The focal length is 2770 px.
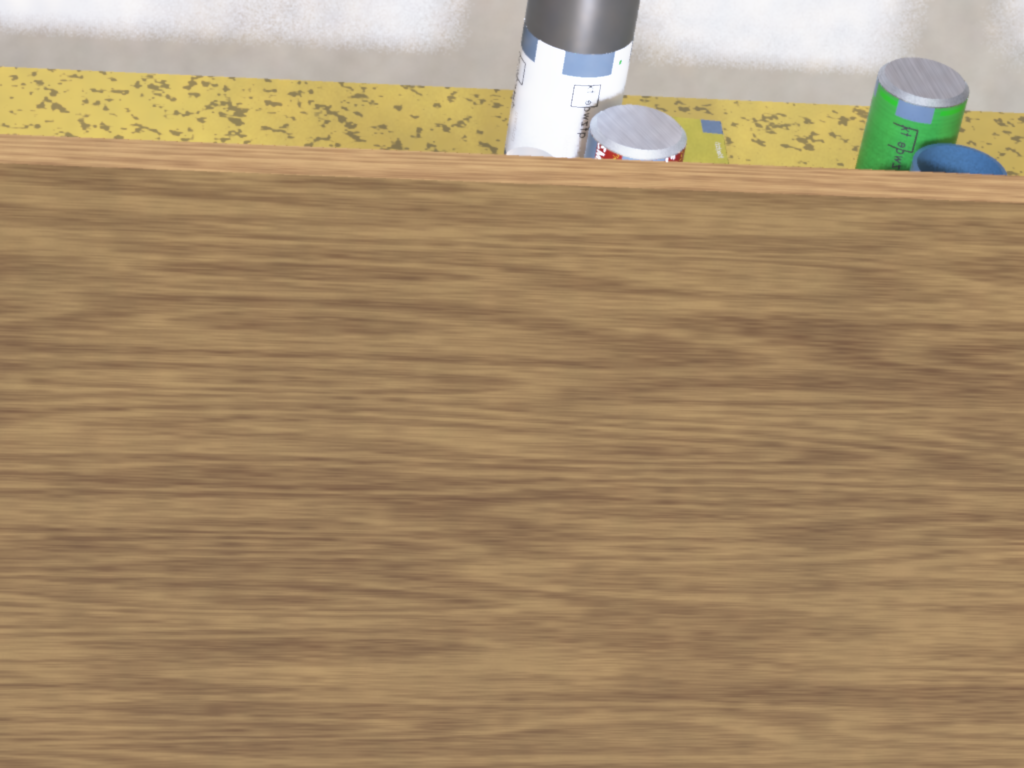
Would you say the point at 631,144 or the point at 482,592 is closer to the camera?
the point at 482,592

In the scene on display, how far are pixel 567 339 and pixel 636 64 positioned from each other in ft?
4.166

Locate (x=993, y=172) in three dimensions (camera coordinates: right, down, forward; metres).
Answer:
(0.337, -0.148, 1.939)

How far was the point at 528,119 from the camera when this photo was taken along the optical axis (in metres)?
1.914

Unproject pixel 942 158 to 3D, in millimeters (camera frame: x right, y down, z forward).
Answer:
(303, -159, 1951)

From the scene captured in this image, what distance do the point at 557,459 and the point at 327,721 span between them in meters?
0.166

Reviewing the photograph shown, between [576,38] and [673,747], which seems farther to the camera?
[576,38]

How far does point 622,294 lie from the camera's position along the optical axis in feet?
3.534

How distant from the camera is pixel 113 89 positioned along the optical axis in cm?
204.2

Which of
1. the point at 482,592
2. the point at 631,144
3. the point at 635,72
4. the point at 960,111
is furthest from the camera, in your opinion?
the point at 635,72

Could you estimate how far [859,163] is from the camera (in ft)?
6.569

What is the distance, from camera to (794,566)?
1.176m

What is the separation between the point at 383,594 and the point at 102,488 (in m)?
0.130

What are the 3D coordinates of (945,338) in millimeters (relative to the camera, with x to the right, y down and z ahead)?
(174, -18, 1112)

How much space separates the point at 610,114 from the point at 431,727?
0.748m

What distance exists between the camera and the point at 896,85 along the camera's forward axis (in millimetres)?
1952

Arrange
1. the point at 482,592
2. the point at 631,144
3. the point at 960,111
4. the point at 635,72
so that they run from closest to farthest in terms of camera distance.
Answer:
the point at 482,592 → the point at 631,144 → the point at 960,111 → the point at 635,72

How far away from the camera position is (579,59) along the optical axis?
1873 mm

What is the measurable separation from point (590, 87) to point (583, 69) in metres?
0.016

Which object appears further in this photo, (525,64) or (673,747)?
(525,64)

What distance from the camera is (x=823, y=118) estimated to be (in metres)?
2.148

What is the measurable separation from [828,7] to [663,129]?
510 mm

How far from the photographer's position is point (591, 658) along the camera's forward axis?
3.911 ft
